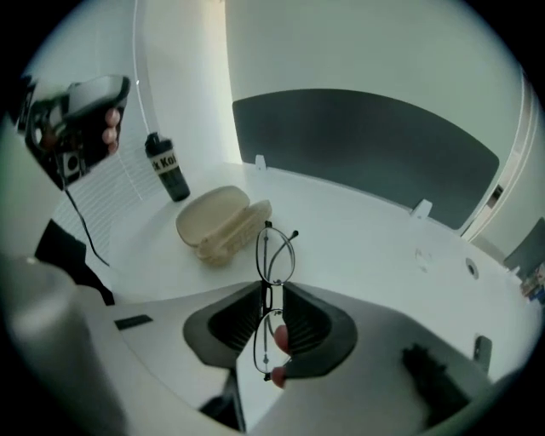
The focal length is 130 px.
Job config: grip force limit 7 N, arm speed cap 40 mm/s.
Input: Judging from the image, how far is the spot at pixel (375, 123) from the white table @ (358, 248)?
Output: The vector from the spot at pixel (375, 123) to the white table @ (358, 248) has a length of 0.27 metres.
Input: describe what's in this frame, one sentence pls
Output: A gripper with black jaws holds a pair of thin-framed glasses over a white table, with an open beige case, a dark bottle and a grey divider panel behind, and another gripper-like device at the upper left.
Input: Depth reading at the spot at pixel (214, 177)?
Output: The spot at pixel (214, 177) appears at a camera distance of 0.49 metres.
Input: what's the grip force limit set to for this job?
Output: 7 N
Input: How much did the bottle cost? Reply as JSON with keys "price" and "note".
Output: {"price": null, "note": "can't tell the bottle's price from a photo"}
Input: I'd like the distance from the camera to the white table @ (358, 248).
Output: The range from the camera to the white table @ (358, 248) is 0.21 metres.
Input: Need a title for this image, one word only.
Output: Eyewear
